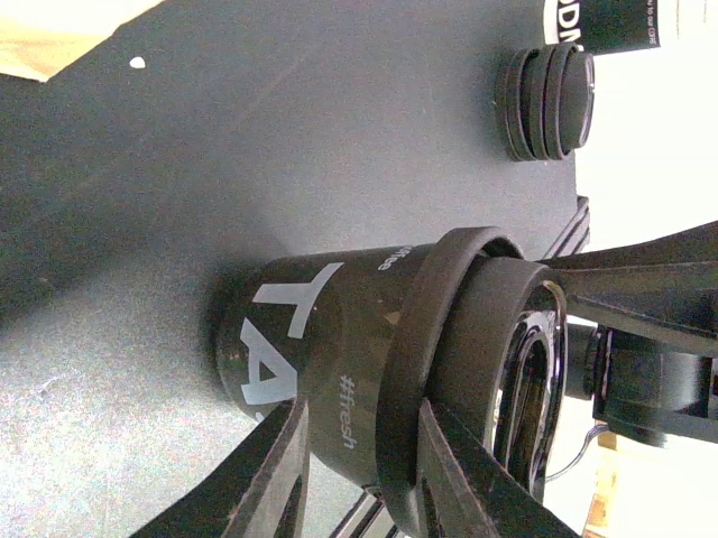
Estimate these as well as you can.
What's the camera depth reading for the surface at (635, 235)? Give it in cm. About 59.3cm
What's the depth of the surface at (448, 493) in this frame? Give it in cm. About 6.3cm
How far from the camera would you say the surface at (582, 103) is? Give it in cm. About 32.4cm
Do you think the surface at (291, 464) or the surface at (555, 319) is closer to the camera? The surface at (291, 464)
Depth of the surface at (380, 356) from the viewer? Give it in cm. About 10.1cm
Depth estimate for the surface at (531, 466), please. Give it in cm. About 12.1cm
